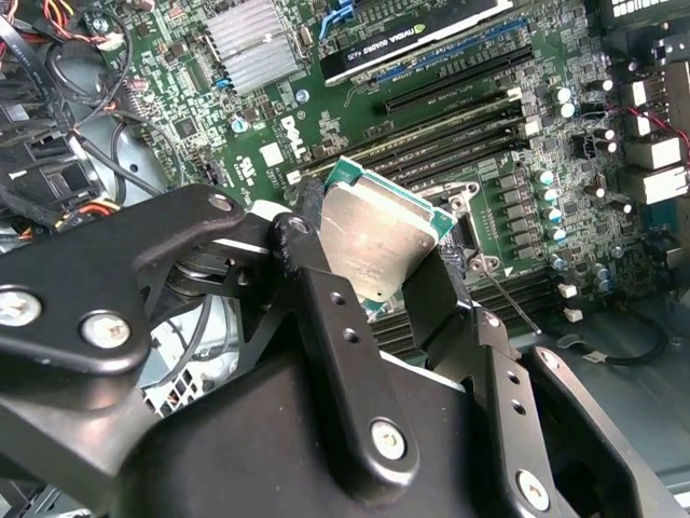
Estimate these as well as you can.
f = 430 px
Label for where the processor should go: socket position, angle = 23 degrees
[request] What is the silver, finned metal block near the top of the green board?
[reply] A heat sink
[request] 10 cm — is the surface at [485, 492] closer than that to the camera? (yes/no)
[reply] Yes
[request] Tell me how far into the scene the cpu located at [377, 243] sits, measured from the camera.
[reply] About 14.3 cm
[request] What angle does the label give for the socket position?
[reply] The label gives an angle of 23 degrees.
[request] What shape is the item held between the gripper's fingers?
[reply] It is a flat, roughly square piece.
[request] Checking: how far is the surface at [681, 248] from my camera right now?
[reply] About 26.3 cm
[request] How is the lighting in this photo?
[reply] Bright enough to see clearly
